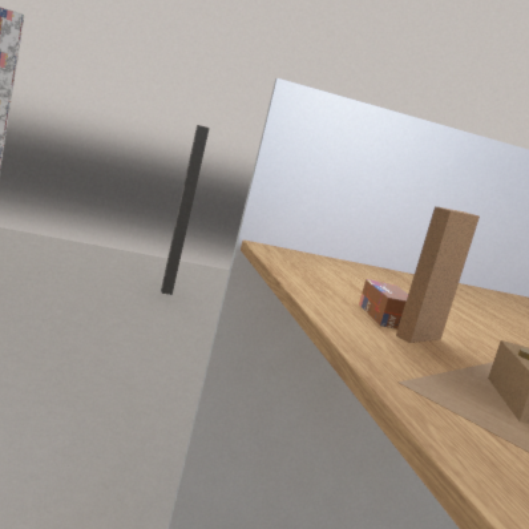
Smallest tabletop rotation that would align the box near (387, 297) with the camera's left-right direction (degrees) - 81 degrees
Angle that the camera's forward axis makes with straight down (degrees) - 79 degrees
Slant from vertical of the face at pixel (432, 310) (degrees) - 0 degrees
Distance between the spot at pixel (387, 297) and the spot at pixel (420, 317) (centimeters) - 8 cm
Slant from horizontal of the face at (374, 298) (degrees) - 89 degrees
